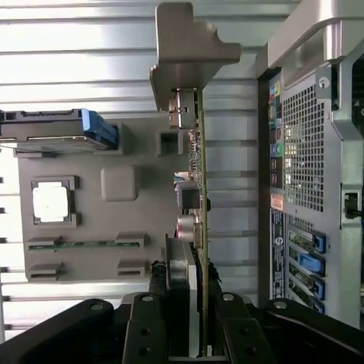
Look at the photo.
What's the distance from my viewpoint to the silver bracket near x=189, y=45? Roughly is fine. Looks like 10 centimetres.
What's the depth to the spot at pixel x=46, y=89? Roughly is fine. About 38 centimetres.
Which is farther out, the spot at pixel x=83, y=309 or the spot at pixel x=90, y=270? The spot at pixel x=90, y=270.
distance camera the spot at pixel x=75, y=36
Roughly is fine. Depth: 38 centimetres.
